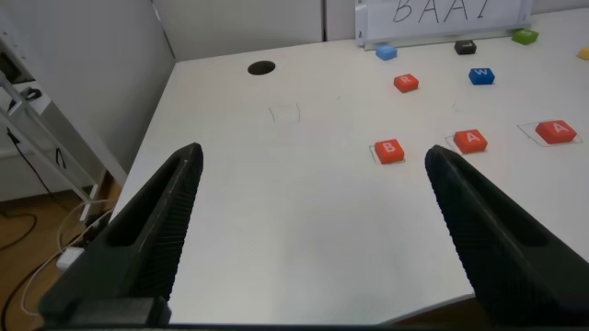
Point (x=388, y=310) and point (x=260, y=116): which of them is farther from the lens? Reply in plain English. Comparing point (x=388, y=310) with point (x=260, y=116), the object at greater depth is point (x=260, y=116).
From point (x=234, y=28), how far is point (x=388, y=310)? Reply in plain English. A straight line from point (x=234, y=28) to point (x=388, y=310) would be 620 mm long.
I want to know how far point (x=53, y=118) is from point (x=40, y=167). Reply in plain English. Between point (x=53, y=118) and point (x=40, y=167), the distance is 261 mm.
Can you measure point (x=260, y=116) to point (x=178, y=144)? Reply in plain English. In the real scene, point (x=260, y=116) and point (x=178, y=144) are separated by 144 mm, point to point.
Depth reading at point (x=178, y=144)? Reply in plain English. The camera is separated from point (x=178, y=144) by 484 mm.
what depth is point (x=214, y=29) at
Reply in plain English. The range from the camera to point (x=214, y=29) is 661 mm.
